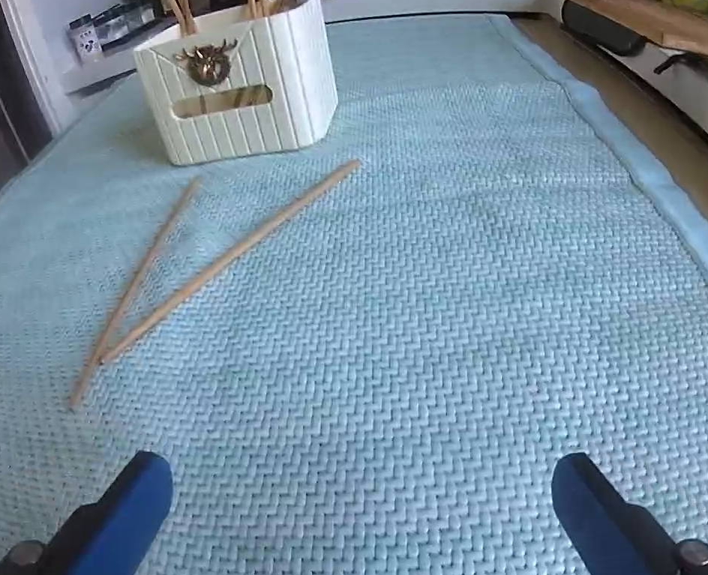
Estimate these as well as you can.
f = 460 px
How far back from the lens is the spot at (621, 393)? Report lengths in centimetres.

Around 18.5 cm

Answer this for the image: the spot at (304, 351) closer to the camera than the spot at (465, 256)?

Yes

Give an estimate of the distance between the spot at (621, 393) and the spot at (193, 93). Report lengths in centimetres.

Around 38.6 cm

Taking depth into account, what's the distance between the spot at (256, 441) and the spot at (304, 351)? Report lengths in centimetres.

Around 5.4 cm

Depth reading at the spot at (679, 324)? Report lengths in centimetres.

Around 20.5 cm

